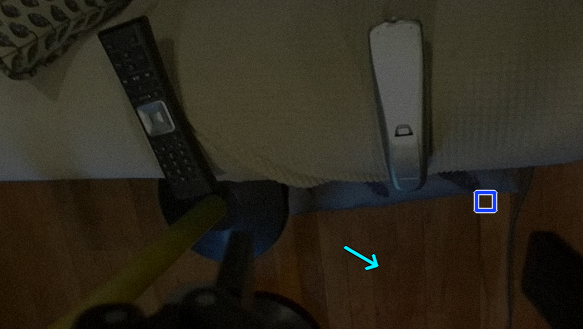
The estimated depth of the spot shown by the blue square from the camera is 110.3 cm.
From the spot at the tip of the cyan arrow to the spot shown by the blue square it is 29.3 cm.
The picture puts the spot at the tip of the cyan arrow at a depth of 121.4 cm.
